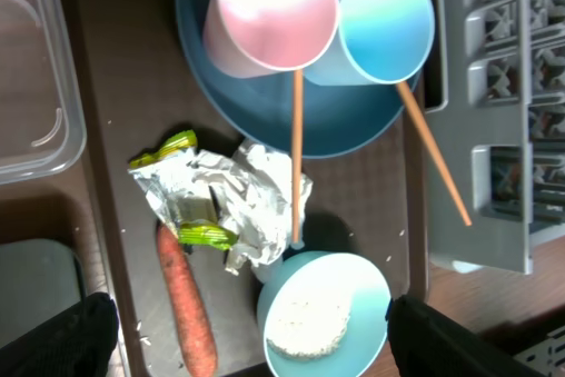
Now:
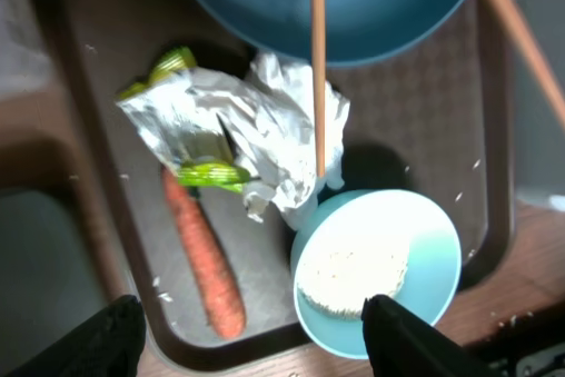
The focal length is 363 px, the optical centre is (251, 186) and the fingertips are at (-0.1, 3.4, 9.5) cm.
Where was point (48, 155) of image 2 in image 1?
[58, 208]
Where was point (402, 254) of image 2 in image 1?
[345, 304]
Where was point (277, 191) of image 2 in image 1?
[260, 252]
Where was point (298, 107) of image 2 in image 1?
[275, 185]
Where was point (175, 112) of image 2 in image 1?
[173, 180]
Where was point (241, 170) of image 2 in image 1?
[228, 232]
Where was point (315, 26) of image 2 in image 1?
[295, 129]
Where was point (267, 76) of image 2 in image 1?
[253, 159]
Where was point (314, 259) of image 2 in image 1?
[277, 308]
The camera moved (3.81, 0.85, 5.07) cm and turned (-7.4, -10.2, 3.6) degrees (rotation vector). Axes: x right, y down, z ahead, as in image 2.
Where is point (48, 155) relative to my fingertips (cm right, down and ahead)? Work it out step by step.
Match in image 1: (58, 208)
Lens distortion: small
With the camera's turn undone = (58, 208) rotated by (7.4, 10.2, -3.6) degrees = (135, 170)
Disparity in x = 135 - 48 = 87 px
Pixels from centre = 135 - 251 = -116 px
Depth = (focal length * move right - pixels from centre * move ahead) / disparity = (363 * 3.81 - (-116) * 5.07) / 87 = (1383.03 - (-588.12)) / 87 = 1971.15 / 87 = 22.7 cm
Right of the camera ~ -12.9 cm
Down from the camera ~ -2.0 cm
Offset = (right, down, depth) - fingertips = (-12.9, -2.0, 22.7) - (-0.1, 3.4, 9.5) = (-12.8, -5.4, 13.2) cm
Between the fingers? no
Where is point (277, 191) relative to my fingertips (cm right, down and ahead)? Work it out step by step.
Match in image 1: (260, 252)
Lens distortion: small
With the camera's turn undone = (260, 252) rotated by (7.4, 10.2, -3.6) degrees = (328, 202)
Disparity in x = 328 - 277 = 51 px
Pixels from centre = 328 - 251 = 77 px
Depth = (focal length * move right - pixels from centre * move ahead) / disparity = (363 * 3.81 - 77 * 5.07) / 51 = (1383.03 - 390.39) / 51 = 992.64 / 51 = 19.5 cm
Right of the camera = (x - centre x) * depth / focal length = (277 - 251) * 19.5 / 363 = 1.4 cm
Down from the camera = (y - centre y) * depth / focal length = (191 - 186) * 19.5 / 363 = 0.3 cm
Offset = (right, down, depth) - fingertips = (1.4, 0.3, 19.5) - (-0.1, 3.4, 9.5) = (1.5, -3.1, 10.0) cm
Between the fingers? no
